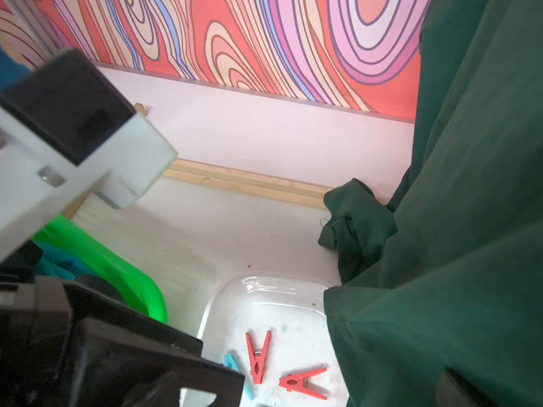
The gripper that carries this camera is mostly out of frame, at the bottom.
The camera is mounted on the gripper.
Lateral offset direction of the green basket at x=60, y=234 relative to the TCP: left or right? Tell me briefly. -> Left, that's it.
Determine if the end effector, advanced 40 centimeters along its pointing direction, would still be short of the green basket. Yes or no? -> No
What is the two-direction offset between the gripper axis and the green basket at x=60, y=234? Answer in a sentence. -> Go 29.5 centimeters left and 5.2 centimeters down.
